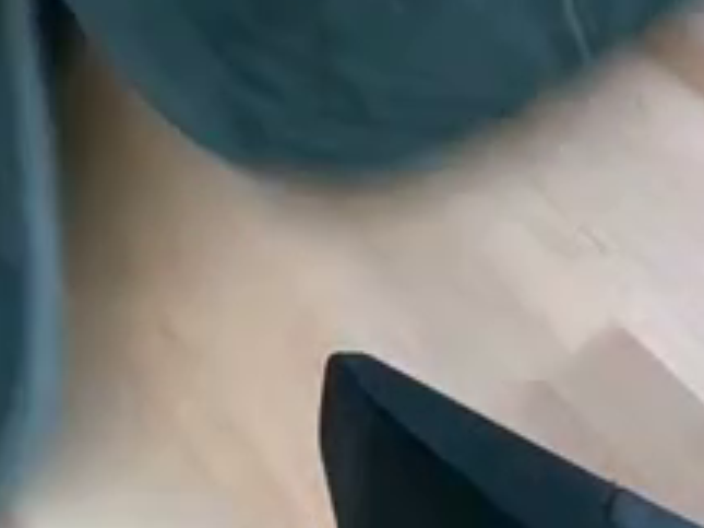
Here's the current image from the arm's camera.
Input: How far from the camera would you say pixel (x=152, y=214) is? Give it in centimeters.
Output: 26.6
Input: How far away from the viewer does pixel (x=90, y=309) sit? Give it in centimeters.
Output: 26.3
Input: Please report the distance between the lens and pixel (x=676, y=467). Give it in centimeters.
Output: 22.5
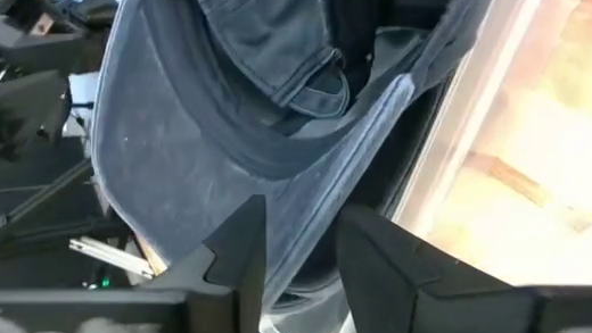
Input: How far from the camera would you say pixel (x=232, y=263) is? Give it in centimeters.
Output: 6.6
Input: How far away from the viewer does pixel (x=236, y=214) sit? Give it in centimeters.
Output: 8.9
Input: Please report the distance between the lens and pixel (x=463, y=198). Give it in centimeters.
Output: 26.4
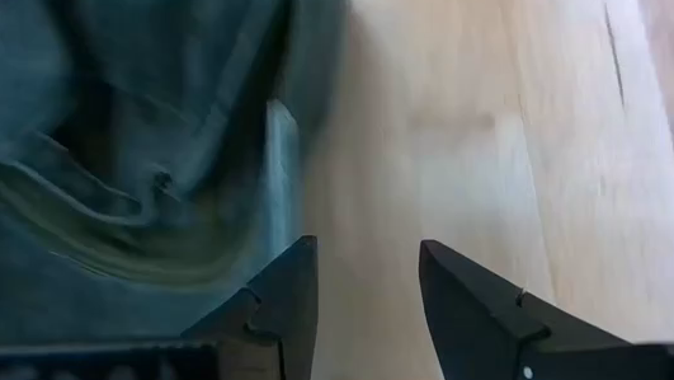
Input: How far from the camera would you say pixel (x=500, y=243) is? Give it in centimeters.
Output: 15.1
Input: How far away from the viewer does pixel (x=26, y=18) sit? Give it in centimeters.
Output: 14.5
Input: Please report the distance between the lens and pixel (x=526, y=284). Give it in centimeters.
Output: 14.7
